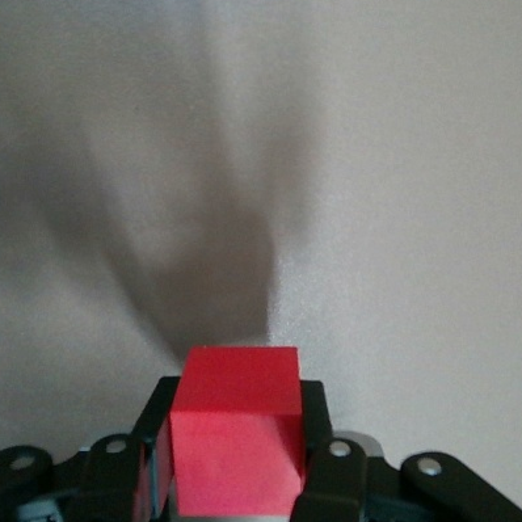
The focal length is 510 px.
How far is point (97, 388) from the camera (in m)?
0.192
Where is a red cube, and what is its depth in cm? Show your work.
Pixel: (235, 415)
Opposite edges: (235, 348), (238, 514)
Apparent size = √((238 - 235)² + (514 - 348)²) = 166 px
Physical size ≈ 4.5 cm
Distance = focal length × physical size / apparent size = 510 × 4.5 / 166 = 13.8 cm
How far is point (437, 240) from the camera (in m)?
0.188
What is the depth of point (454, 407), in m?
0.218
